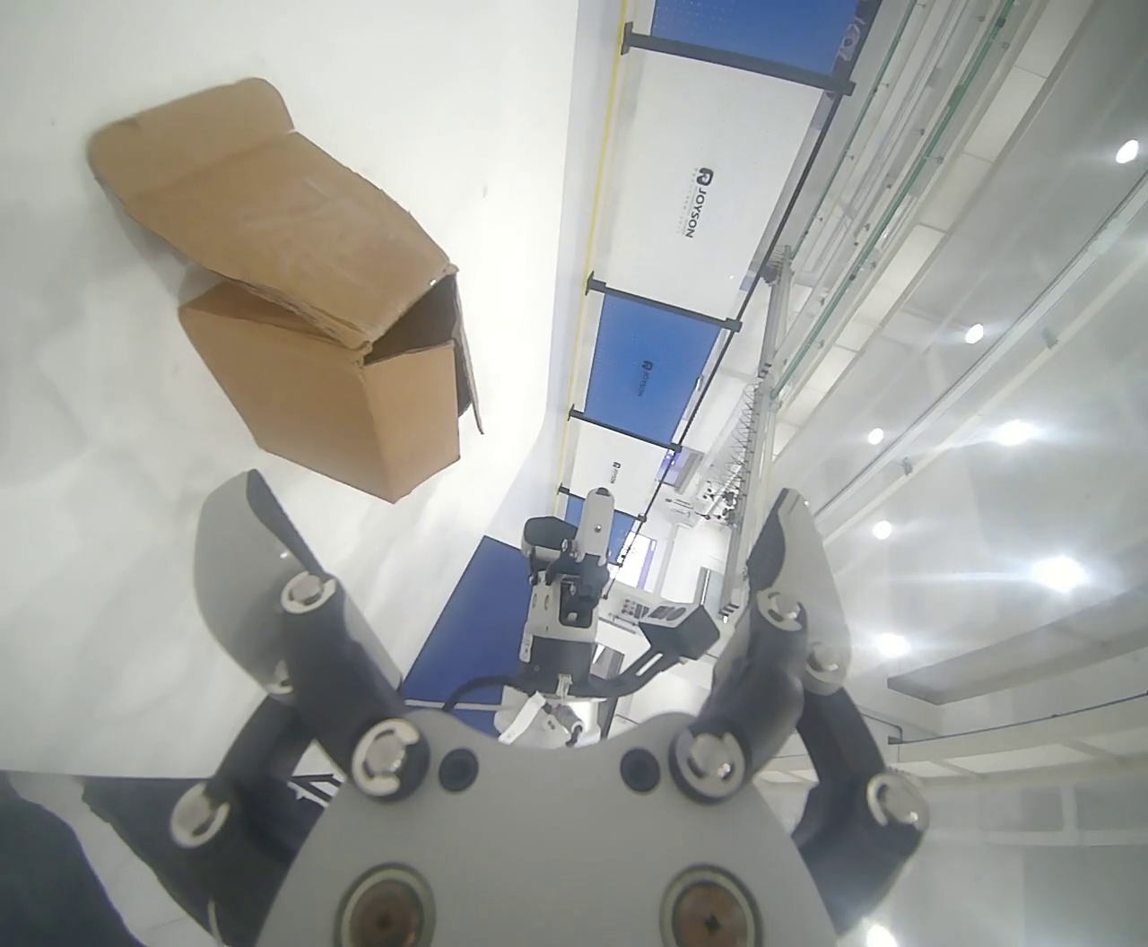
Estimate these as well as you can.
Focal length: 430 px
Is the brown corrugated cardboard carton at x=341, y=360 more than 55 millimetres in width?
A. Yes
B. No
A
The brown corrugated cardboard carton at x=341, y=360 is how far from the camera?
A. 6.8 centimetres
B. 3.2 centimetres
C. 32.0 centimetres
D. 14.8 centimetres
D
